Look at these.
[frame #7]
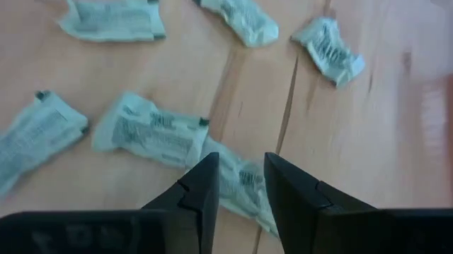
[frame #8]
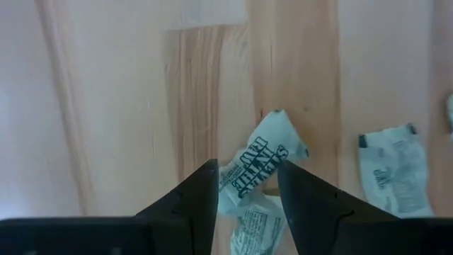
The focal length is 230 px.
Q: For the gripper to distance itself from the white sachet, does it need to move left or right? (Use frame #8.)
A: Left
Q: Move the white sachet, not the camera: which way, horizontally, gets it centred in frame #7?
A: Left
